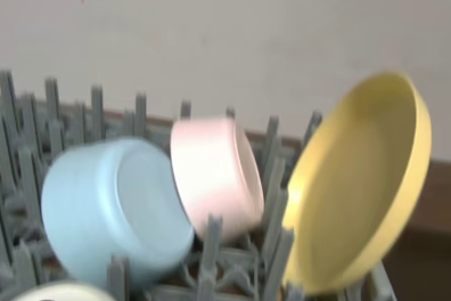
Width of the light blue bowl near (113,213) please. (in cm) 9.2
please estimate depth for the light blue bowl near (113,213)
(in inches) 8.9
